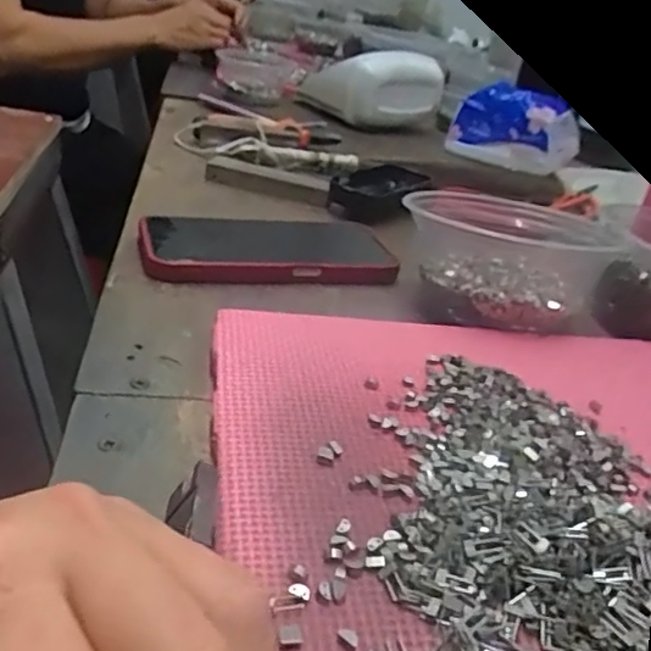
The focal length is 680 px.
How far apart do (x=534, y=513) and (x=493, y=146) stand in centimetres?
63.7

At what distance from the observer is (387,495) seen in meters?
0.254

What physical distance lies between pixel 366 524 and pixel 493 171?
0.611 meters

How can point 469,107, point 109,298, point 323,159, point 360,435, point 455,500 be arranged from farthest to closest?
point 469,107, point 323,159, point 109,298, point 360,435, point 455,500

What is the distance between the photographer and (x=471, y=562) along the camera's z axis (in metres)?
0.227

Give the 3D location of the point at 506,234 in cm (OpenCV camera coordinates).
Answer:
(13.0, -6.5, 48.7)

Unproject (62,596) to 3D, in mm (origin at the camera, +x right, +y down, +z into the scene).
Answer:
(-51, 52, 131)

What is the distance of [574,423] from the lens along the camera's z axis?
30.6 cm

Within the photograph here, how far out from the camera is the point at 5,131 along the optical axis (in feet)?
2.378

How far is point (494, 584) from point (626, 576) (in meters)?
0.046

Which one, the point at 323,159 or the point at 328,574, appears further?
the point at 323,159

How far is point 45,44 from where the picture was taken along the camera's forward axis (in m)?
0.910

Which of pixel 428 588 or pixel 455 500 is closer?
pixel 428 588

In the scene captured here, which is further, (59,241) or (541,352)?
(59,241)

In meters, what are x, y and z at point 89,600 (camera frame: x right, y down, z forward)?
(-0.046, 0.054, 0.133)

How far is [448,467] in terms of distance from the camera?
0.882 ft

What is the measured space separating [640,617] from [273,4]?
1899mm

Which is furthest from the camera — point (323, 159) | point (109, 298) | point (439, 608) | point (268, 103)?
point (268, 103)

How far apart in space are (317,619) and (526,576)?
2.78 inches

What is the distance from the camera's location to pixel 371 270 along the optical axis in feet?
1.465

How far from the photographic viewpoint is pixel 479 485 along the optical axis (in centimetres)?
25.8

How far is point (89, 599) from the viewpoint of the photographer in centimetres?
13.3

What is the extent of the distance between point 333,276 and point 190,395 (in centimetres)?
15.6
